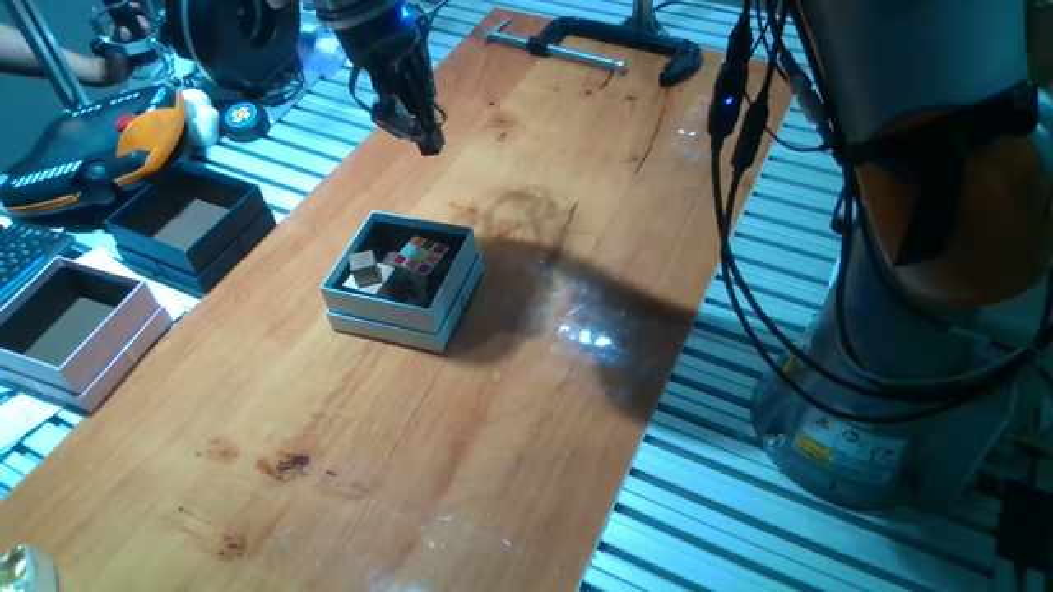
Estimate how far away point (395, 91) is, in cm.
74.6
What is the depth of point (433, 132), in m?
0.831
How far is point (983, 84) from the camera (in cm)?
43.9
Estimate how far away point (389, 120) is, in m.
0.744
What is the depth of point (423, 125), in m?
0.794
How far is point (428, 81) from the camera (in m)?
0.813
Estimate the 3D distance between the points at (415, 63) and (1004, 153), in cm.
53.0
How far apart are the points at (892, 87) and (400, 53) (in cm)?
44.4
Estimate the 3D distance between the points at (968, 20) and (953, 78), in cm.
3.2
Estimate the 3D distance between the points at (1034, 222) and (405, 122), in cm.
53.9
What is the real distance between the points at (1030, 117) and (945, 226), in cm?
7.5
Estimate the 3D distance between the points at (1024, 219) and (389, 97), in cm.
54.3
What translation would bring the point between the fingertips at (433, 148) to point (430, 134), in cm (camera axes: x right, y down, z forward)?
0.0, -1.0, -3.0
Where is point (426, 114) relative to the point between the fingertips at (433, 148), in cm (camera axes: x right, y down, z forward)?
-0.4, -3.2, -2.5
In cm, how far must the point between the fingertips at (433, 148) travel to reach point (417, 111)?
6.7
